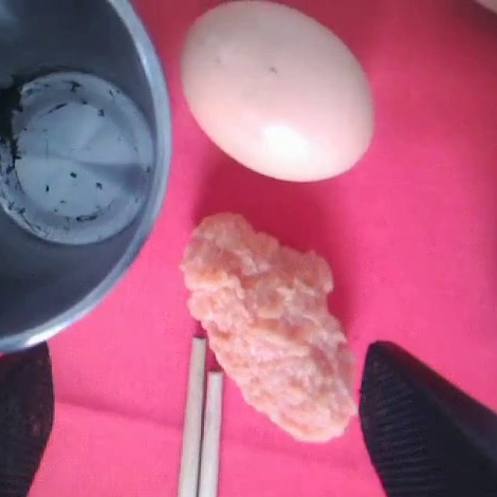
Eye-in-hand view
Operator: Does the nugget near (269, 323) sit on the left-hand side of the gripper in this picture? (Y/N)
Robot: N
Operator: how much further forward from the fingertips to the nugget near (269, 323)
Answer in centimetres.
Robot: 3 centimetres
